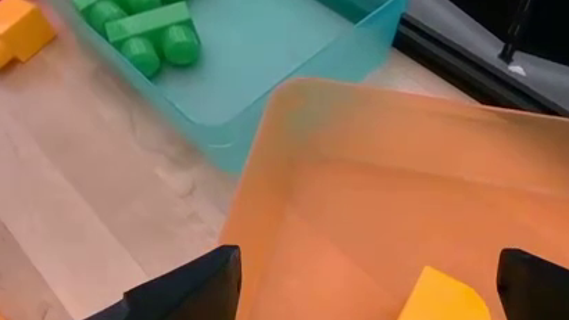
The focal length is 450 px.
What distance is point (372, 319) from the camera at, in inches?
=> Approx. 9.9 inches
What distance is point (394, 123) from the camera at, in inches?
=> Approx. 10.7 inches
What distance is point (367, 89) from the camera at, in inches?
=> Approx. 10.2 inches
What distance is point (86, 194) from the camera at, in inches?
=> Approx. 12.7 inches
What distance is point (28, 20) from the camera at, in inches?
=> Approx. 15.3 inches
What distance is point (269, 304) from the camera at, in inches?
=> Approx. 10.4 inches
